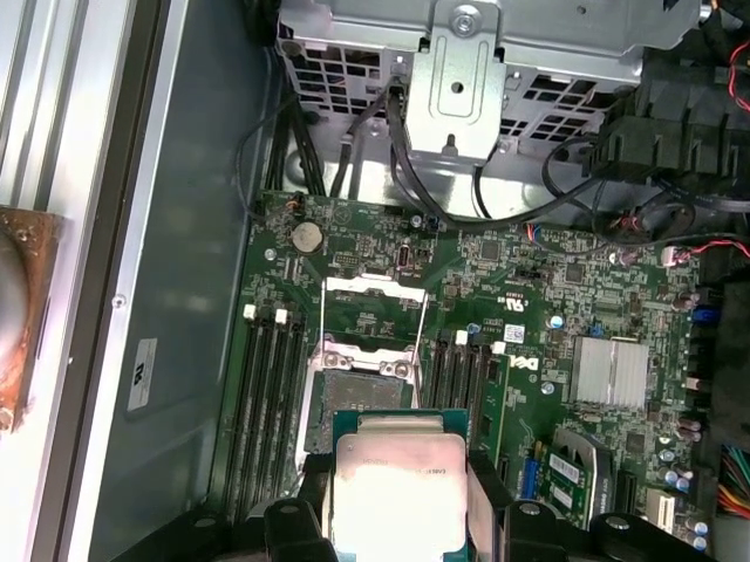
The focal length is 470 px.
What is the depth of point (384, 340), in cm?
30.8
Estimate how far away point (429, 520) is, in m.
0.146
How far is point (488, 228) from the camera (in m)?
0.310
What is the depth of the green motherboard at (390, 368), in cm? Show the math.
True span ≈ 30.0 cm
Endpoints: (230, 352), (683, 398)
Span in the image = sqrt((683 - 230)^2 + (398 - 352)^2) = 455 px
Distance from the camera = focal length * true span / span in the image = 470 * 30.0 / 455 = 31.0 cm
